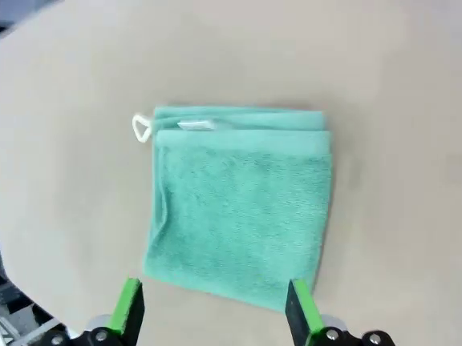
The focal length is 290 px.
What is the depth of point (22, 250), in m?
0.52
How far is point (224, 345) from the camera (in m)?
0.32
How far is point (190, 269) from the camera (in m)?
0.30
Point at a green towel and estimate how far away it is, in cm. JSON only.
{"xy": [243, 182], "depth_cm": 25.4}
